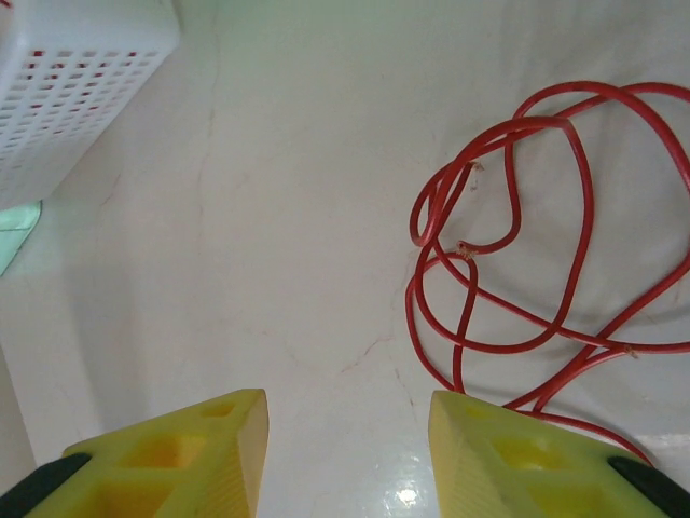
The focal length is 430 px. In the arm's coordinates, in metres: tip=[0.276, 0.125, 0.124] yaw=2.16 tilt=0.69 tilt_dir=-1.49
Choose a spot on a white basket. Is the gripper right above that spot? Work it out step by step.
White basket: pixel (78, 58)
Where the gripper would land: (496, 306)
Gap right in the image ~ -0.208 m
Gap up in the image ~ 0.120 m
Image right, in the arm's axes = (cos(yaw), sin(yaw)) = (cos(2.16), sin(2.16)) = (-0.556, 0.831)
Image up, in the arm's axes = (-sin(yaw), cos(yaw)) = (-0.831, -0.556)
Move = gap right * image right + gap up * image up = -0.208 * (-0.556, 0.831) + 0.120 * (-0.831, -0.556) = (0.016, -0.240) m
Target = tip + move = (0.276, 0.125) + (0.016, -0.240) = (0.292, -0.115) m
Distance to move = sqrt(0.016**2 + (-0.240)**2) = 0.241 m
Lined up (within 0.02 m)? 0.241 >= 0.02, so no
